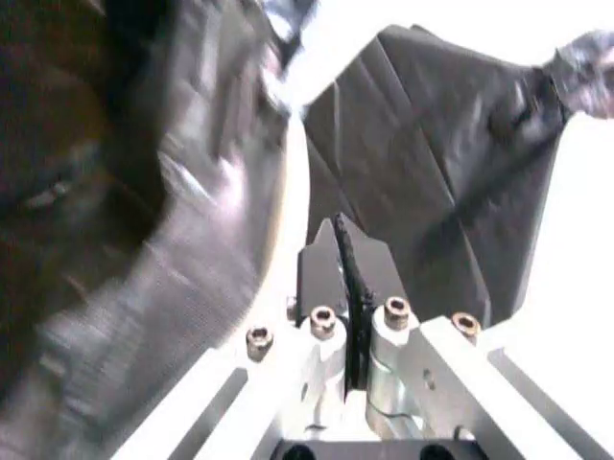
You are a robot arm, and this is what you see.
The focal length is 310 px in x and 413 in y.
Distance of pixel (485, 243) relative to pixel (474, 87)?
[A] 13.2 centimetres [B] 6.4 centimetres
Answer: A
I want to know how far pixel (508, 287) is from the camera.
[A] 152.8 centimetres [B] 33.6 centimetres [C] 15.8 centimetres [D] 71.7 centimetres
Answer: B
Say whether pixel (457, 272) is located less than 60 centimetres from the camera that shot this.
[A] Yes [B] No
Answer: A
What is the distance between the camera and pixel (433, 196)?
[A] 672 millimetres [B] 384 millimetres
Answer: B
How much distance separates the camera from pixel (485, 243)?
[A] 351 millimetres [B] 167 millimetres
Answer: A
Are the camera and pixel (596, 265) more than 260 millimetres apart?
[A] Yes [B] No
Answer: A
